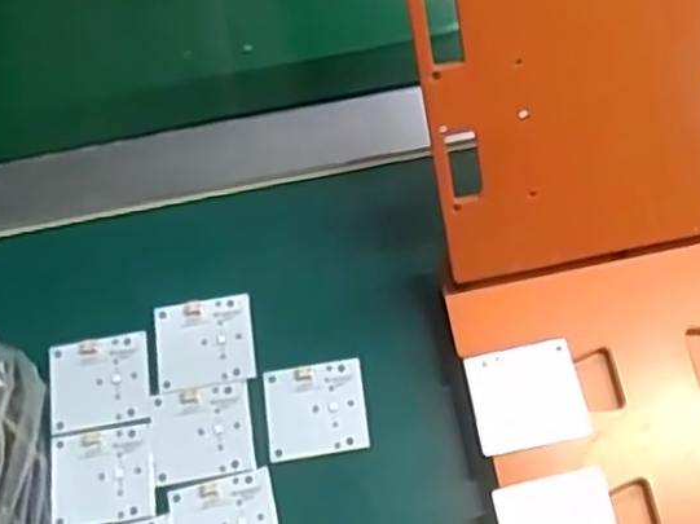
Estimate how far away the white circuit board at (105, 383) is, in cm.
43.3
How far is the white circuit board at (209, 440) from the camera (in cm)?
42.6
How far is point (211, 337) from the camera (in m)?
0.441
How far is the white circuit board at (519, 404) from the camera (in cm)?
39.3
